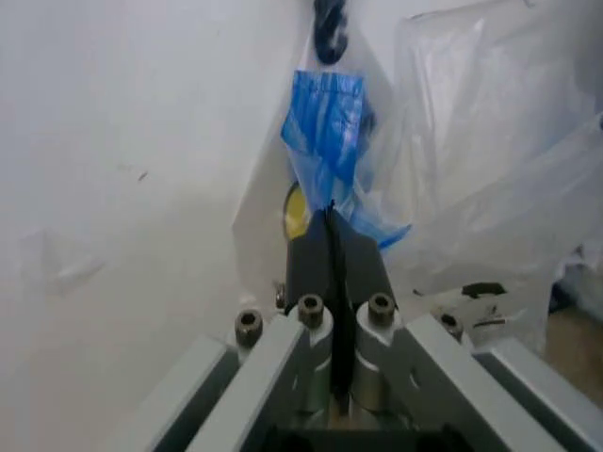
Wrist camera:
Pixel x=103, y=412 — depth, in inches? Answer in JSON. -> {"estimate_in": 18.1}
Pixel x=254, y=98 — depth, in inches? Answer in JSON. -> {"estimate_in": 14.9}
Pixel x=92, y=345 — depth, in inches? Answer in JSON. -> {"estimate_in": 16.3}
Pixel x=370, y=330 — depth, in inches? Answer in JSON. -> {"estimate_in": 3.4}
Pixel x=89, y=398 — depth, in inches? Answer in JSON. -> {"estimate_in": 17.4}
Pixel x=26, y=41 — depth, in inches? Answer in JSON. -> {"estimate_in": 11.0}
